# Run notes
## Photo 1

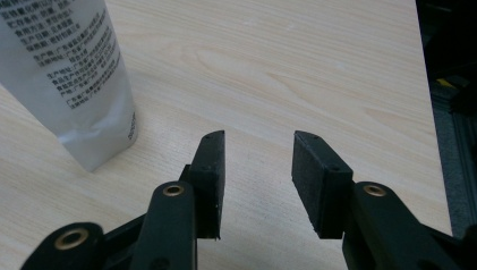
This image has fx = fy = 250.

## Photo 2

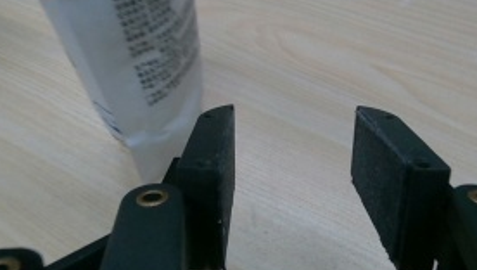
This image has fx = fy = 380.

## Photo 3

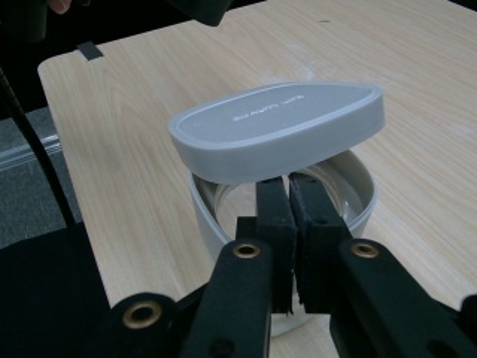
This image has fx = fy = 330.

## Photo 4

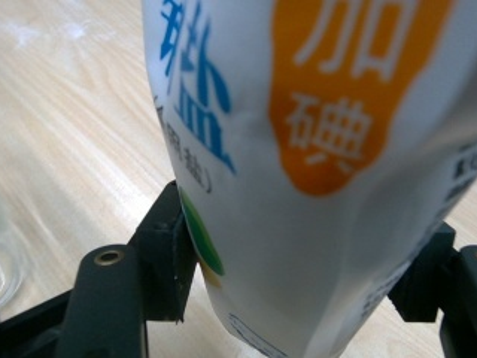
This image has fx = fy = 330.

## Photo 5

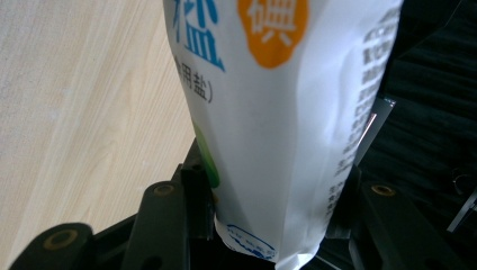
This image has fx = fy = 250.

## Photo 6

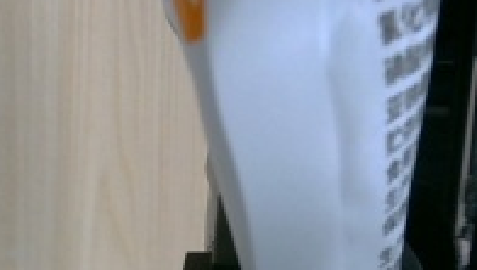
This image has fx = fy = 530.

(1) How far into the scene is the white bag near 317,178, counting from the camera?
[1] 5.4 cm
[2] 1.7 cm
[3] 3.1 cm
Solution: [1] 5.4 cm
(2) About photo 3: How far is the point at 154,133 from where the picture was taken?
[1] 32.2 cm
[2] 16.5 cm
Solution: [1] 32.2 cm
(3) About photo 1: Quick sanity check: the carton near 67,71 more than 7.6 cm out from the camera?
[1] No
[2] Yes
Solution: [2] Yes
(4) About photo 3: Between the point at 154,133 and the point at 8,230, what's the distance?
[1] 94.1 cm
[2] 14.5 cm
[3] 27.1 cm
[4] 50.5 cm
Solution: [1] 94.1 cm
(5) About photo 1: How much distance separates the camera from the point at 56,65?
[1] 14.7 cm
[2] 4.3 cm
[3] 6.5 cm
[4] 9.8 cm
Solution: [4] 9.8 cm
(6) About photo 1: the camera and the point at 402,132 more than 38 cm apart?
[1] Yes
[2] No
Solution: [2] No
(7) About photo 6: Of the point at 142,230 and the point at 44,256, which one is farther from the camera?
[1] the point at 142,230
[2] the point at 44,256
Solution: [1] the point at 142,230
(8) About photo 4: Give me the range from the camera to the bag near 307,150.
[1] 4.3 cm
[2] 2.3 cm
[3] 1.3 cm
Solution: [1] 4.3 cm
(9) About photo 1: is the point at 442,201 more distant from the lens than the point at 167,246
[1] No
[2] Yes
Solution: [2] Yes
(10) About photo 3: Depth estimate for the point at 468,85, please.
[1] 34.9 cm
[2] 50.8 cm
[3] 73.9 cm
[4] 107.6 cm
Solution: [1] 34.9 cm
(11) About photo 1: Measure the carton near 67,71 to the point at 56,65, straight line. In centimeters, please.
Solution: 0.5 cm
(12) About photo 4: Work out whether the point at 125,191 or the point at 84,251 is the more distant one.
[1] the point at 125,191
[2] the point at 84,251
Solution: [1] the point at 125,191
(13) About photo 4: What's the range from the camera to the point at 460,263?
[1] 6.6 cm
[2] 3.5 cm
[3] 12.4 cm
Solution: [1] 6.6 cm
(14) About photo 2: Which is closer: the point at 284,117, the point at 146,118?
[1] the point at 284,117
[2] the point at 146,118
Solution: [2] the point at 146,118
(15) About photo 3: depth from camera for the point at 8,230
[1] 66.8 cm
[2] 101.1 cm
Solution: [2] 101.1 cm
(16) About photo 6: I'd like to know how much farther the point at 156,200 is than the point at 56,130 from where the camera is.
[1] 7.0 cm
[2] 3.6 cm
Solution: [1] 7.0 cm
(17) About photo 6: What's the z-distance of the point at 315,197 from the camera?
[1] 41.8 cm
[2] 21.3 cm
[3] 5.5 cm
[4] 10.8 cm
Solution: [3] 5.5 cm
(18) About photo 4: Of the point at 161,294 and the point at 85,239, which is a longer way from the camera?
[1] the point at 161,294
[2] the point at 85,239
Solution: [2] the point at 85,239
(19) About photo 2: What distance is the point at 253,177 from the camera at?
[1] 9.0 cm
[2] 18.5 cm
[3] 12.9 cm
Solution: [2] 18.5 cm
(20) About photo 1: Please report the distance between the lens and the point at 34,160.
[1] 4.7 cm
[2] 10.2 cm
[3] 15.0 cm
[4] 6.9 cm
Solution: [3] 15.0 cm
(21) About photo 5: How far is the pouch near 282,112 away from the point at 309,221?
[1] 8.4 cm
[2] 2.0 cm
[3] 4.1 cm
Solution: [3] 4.1 cm
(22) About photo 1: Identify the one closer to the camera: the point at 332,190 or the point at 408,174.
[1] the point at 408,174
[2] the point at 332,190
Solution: [2] the point at 332,190
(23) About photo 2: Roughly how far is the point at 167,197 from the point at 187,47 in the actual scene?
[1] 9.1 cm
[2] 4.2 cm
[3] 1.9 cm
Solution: [1] 9.1 cm
